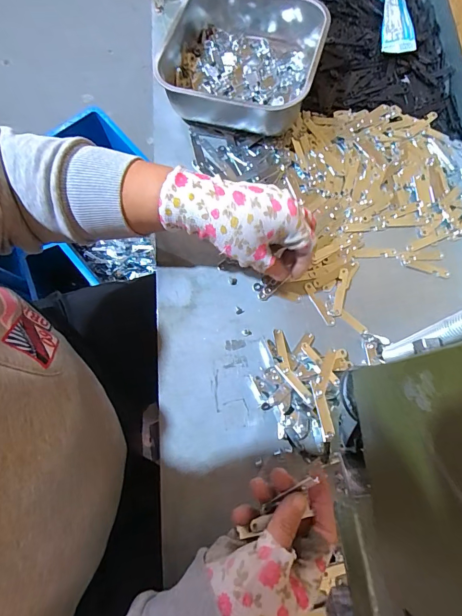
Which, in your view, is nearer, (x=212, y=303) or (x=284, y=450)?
(x=284, y=450)

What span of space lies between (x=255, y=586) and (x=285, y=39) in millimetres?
574

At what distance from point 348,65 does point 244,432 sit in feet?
1.559

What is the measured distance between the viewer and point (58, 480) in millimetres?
289

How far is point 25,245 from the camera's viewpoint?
14.26 inches

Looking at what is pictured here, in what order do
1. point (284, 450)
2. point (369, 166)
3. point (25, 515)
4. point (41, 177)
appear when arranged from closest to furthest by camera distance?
1. point (25, 515)
2. point (41, 177)
3. point (284, 450)
4. point (369, 166)

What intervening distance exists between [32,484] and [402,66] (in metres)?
0.607

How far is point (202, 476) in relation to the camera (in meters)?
0.359

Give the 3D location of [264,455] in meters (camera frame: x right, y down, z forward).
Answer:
(0.033, 0.144, 0.363)

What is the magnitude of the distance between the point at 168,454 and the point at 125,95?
175.0cm

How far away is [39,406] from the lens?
29.2 centimetres

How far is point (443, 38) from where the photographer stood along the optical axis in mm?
488

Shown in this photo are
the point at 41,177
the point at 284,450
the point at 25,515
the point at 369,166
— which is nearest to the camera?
the point at 25,515

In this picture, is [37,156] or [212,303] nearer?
[37,156]

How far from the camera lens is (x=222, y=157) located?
454 millimetres

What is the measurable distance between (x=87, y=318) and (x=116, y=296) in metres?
0.056

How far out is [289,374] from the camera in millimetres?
367

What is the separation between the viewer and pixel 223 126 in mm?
447

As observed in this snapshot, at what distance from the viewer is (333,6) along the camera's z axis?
49.7 centimetres

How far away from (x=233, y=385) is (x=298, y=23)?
0.447 meters

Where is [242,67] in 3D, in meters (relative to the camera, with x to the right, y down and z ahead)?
(0.015, -0.310, 0.470)

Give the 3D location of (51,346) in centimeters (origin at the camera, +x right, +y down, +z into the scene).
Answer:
(-15.8, 3.4, 32.6)

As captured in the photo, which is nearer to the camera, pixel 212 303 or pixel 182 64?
pixel 212 303
